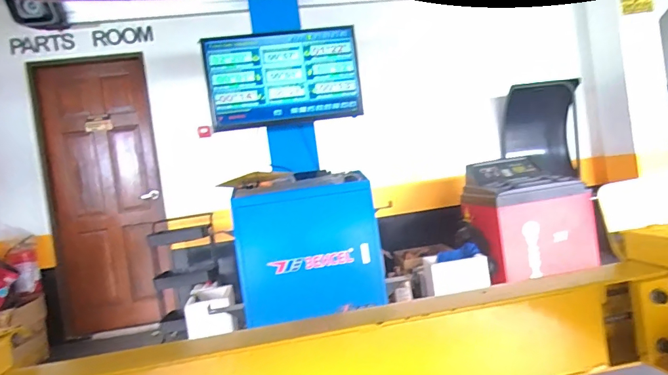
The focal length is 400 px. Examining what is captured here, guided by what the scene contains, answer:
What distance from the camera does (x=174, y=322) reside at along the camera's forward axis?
2.598 metres

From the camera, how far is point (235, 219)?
1600 mm

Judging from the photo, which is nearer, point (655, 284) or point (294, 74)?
point (655, 284)

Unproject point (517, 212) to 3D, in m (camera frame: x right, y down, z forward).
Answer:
(1.061, 0.146, 2.322)

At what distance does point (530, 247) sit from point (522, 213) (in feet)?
0.680

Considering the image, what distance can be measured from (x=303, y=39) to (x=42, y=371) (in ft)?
5.318

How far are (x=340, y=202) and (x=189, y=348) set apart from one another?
3.678 ft

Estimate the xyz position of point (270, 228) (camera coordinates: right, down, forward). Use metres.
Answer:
(-0.262, 0.168, 1.644)

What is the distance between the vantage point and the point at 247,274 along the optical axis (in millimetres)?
1622

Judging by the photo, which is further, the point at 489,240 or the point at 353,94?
the point at 489,240

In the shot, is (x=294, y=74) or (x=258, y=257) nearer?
(x=258, y=257)

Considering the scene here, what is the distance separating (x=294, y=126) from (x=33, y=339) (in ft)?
6.204

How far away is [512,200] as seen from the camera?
7.644ft

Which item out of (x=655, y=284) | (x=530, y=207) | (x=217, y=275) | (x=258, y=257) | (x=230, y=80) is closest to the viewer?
(x=655, y=284)

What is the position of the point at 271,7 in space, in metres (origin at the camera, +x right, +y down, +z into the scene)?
(-0.303, -0.872, 1.943)

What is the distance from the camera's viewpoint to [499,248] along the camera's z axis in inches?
92.25

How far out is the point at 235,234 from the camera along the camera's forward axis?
1602 mm

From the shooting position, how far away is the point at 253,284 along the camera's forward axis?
1629mm

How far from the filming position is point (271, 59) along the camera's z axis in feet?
6.072

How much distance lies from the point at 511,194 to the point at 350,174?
107.8cm

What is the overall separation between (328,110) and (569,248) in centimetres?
161.8

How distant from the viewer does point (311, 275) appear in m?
1.639

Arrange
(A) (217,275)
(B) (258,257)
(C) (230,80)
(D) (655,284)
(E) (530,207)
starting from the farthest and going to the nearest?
(A) (217,275) > (E) (530,207) > (C) (230,80) > (B) (258,257) > (D) (655,284)
